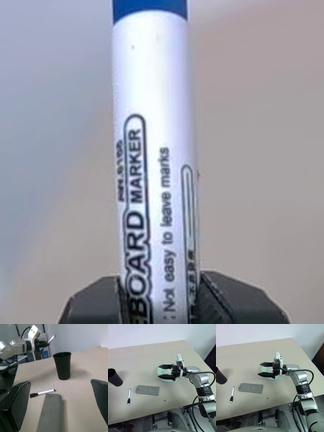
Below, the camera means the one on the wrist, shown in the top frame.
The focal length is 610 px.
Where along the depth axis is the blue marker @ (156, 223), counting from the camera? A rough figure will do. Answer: 9 cm.
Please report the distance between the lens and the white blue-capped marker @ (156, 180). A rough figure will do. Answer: 9 cm.
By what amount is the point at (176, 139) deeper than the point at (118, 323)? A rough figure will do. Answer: 2 cm.
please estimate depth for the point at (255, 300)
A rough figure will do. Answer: 8 cm.
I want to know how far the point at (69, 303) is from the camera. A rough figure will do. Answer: 8 cm.
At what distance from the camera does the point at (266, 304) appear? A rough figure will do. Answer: 8 cm.
